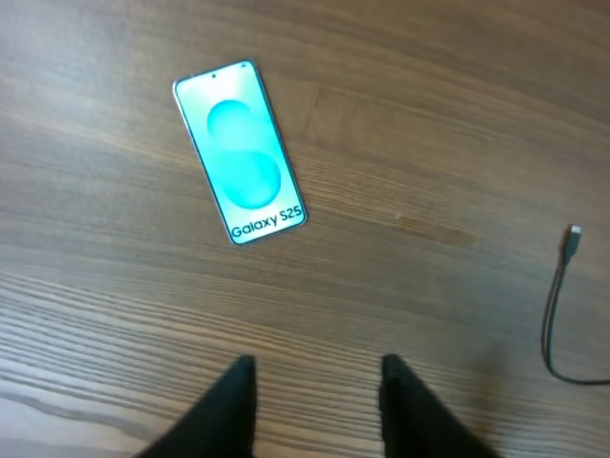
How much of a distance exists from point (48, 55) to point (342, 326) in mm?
339

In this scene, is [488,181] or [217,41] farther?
[488,181]

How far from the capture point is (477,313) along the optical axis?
1.346 feet

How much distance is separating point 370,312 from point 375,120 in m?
0.180

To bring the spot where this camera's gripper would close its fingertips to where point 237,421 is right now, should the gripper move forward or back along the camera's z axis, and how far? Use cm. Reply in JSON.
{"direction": "back", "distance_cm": 2.4}

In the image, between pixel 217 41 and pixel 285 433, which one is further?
pixel 285 433

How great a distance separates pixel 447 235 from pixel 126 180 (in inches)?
11.64

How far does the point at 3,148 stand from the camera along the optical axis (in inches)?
13.36

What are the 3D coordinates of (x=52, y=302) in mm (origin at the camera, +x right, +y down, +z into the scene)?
(-217, 63, 362)

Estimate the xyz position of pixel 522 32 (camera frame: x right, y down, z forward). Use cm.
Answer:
(20.3, -18.3, 37.2)

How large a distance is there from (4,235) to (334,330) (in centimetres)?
29.6

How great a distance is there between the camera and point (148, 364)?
380mm

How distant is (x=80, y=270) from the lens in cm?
36.0

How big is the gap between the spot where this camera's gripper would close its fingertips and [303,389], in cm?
33.0

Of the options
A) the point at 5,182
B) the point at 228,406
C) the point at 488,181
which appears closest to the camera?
the point at 228,406

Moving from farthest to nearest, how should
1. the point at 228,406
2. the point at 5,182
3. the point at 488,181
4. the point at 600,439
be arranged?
1. the point at 600,439
2. the point at 488,181
3. the point at 5,182
4. the point at 228,406

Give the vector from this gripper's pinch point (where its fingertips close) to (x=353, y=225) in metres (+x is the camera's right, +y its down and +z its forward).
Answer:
(0.043, -0.037, 0.287)

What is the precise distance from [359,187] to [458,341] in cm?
18.9

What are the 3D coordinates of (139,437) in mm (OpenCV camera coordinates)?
(-155, 195, 389)

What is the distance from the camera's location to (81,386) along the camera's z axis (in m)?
0.376

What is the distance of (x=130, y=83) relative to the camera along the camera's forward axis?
1.124 feet

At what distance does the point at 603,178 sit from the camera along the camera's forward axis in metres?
0.404

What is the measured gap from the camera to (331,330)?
0.395 meters

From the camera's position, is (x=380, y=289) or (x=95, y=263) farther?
(x=380, y=289)

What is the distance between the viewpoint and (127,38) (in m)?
0.337

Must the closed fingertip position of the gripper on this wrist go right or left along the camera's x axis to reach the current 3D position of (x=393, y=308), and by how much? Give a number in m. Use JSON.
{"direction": "right", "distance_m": 0.083}

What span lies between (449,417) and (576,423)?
0.512 metres
